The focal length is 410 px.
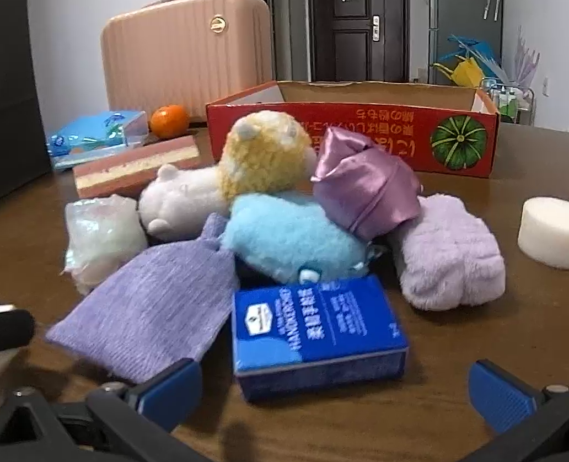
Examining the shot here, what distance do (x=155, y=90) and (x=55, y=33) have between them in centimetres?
340.4

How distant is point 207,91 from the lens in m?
0.67

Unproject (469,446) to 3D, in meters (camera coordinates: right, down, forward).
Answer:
(0.072, 0.086, 0.136)

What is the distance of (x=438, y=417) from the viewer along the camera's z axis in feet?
0.50

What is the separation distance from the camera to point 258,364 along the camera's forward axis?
161mm

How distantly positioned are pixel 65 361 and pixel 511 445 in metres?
0.22

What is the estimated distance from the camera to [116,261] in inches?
9.49

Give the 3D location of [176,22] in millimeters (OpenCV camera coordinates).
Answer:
(-195, -360, 627)

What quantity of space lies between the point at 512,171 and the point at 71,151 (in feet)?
1.97

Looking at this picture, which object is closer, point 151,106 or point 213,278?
point 213,278

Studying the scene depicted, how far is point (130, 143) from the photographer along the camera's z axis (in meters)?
0.58

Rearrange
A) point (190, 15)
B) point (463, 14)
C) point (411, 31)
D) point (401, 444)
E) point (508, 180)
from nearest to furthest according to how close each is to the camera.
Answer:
point (401, 444)
point (508, 180)
point (190, 15)
point (463, 14)
point (411, 31)

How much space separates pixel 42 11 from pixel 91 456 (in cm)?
427.3

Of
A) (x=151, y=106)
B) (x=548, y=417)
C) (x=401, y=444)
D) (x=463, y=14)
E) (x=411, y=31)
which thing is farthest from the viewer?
(x=411, y=31)

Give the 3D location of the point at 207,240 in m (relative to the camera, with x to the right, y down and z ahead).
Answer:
(-0.044, 0.005, 0.232)

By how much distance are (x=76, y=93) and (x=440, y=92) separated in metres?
3.61

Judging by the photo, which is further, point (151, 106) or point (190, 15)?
point (151, 106)

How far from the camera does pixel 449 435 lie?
0.14 metres

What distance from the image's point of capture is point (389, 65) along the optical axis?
449.5 centimetres

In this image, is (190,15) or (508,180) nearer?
(508,180)

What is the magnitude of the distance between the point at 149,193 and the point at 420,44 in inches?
190.03

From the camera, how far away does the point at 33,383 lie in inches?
7.36

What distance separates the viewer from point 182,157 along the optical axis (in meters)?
0.31
